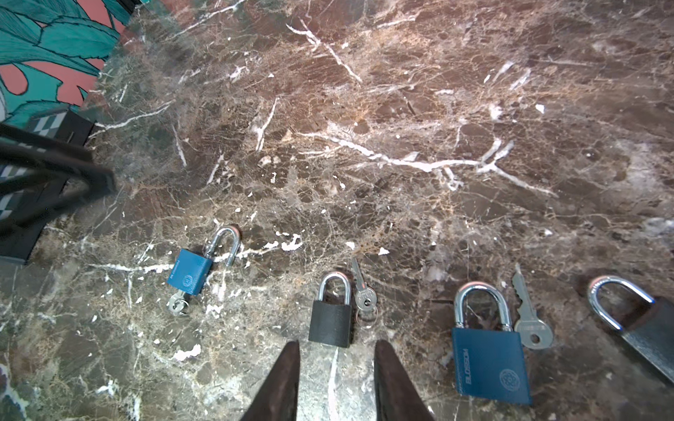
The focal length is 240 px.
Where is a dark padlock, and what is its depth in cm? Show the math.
Location: (331, 316)
Opposite edges: (312, 306), (352, 311)
Span in the image = √((352 − 312)² + (311 − 306)²) = 40 px
Actual span ≈ 3.1 cm
Depth = focal length × actual span ÷ span in the image = 240 × 3.1 ÷ 40 = 18.6 cm
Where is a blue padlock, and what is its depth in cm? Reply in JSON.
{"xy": [190, 268], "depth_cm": 23.5}
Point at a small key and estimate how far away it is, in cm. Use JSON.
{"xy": [534, 331], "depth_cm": 14.6}
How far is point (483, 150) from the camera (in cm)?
19.2
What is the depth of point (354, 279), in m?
0.19
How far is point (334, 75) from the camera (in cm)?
27.2
